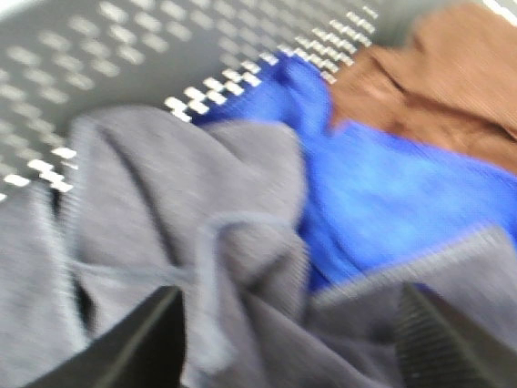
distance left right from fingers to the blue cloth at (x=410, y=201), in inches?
2.3 in right
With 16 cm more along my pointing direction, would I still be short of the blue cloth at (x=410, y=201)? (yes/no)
No
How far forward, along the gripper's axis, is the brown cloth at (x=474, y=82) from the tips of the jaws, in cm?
Approximately 11.9 cm
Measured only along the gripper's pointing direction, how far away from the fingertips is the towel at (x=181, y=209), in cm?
Approximately 6.4 cm
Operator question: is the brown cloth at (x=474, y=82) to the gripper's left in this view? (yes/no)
No
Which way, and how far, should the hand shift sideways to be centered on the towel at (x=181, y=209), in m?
0.042 m left
